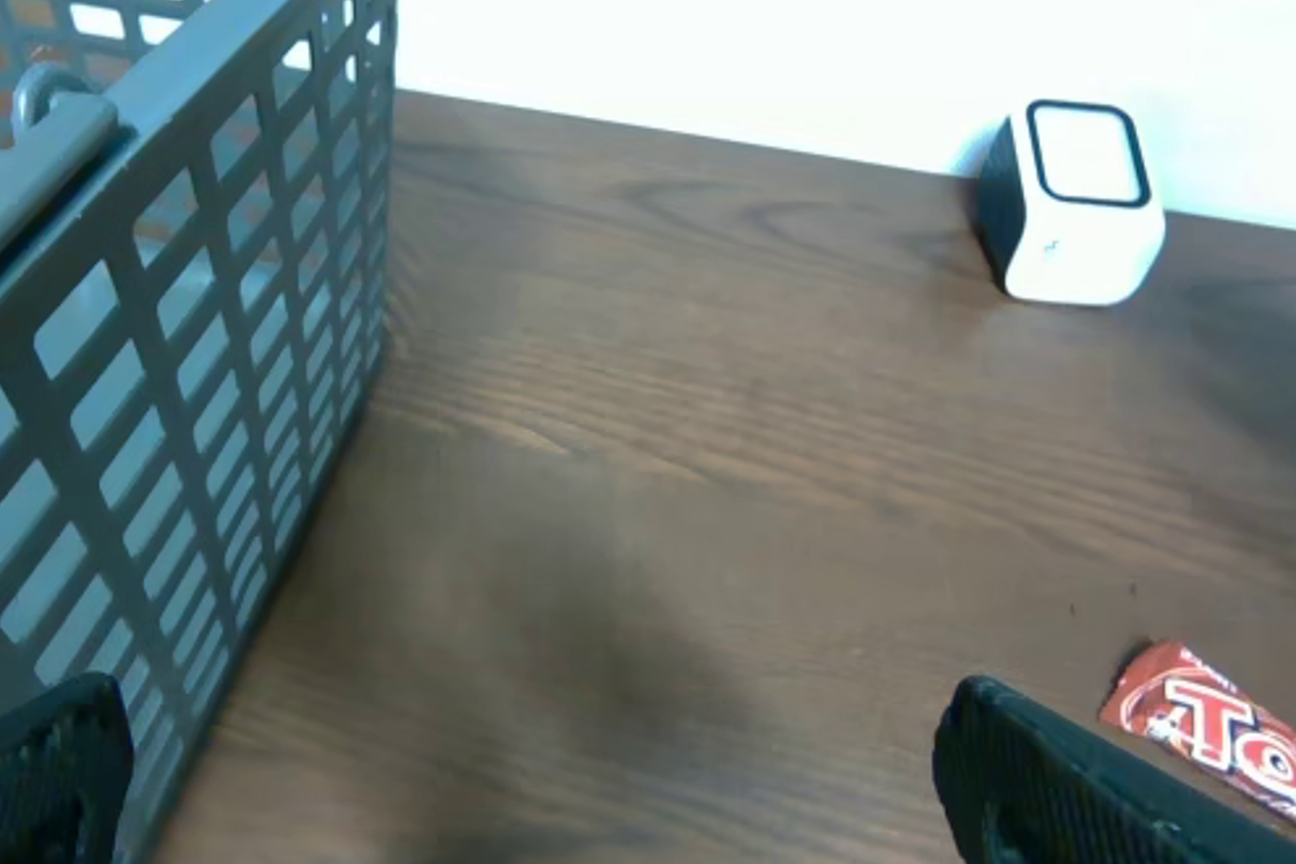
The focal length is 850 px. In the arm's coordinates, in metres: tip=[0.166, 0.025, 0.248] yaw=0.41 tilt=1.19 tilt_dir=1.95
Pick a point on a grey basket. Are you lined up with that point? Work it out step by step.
Grey basket: pixel (11, 438)
Going straight down, the gripper lands: below the picture
Gap right in the picture ≈ -0.092 m
Gap up in the picture ≈ 0.063 m
Picture right, in the arm's axes = (cos(yaw), sin(yaw)) = (cos(0.41), sin(0.41)) = (0.917, 0.399)
Picture up, in the arm's axes = (-sin(yaw), cos(yaw)) = (-0.399, 0.917)
Move = gap right × picture right + gap up × picture up = -0.092 × (0.917, 0.399) + 0.063 × (-0.399, 0.917) = (-0.110, 0.021) m
Target = tip + move = (0.166, 0.025) + (-0.110, 0.021) = (0.056, 0.046) m
Distance to move = √((-0.110)² + 0.021²) = 0.112 m
Lined up (within 0.02 m)? 0.112 ≥ 0.02, so no
